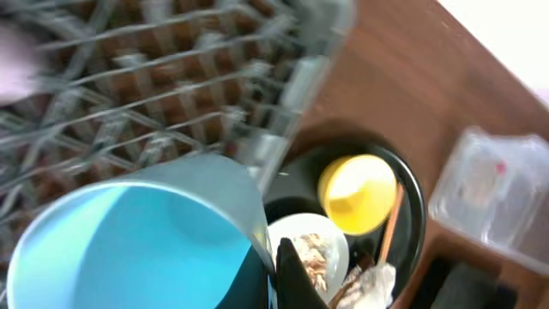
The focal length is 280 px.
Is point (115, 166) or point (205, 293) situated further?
point (115, 166)

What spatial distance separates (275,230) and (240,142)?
5.60 inches

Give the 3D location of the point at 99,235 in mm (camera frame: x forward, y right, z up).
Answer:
(110, -70, -32)

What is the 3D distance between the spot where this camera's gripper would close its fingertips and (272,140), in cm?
21.9

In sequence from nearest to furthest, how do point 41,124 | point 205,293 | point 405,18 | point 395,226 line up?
point 205,293 < point 41,124 < point 405,18 < point 395,226

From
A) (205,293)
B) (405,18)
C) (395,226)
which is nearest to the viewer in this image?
(205,293)

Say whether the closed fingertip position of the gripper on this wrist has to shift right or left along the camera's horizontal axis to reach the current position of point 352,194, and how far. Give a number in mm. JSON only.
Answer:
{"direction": "right", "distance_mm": 122}

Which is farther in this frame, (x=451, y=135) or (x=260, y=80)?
(x=451, y=135)

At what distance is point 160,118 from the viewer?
1.089 feet

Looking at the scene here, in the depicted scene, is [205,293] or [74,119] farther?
[74,119]

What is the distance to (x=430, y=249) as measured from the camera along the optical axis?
1.814 feet

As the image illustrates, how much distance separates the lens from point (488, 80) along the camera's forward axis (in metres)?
0.53

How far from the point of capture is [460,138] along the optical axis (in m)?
0.53

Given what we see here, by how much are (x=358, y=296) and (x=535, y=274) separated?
58.7 centimetres

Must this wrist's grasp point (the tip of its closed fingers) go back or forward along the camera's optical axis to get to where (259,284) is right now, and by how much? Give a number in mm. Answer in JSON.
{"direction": "back", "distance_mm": 31}

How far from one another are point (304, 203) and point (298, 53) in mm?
218

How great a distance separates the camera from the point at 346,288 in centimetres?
46.9

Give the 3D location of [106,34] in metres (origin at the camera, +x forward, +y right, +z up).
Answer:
(0.299, -0.183, 0.131)

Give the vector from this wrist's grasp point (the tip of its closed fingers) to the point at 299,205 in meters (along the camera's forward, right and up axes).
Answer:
(0.332, 0.038, -0.043)

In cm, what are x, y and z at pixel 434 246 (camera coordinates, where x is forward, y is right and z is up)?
(55.5, 32.0, -18.4)

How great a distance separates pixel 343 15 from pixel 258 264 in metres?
0.29

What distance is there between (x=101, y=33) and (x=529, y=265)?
99.6 centimetres

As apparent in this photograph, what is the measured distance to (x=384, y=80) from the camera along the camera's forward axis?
0.45m

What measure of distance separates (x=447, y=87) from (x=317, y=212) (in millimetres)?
325

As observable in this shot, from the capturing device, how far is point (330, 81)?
16.24 inches

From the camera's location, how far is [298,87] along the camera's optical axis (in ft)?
0.99

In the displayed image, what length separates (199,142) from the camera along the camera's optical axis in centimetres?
35.1
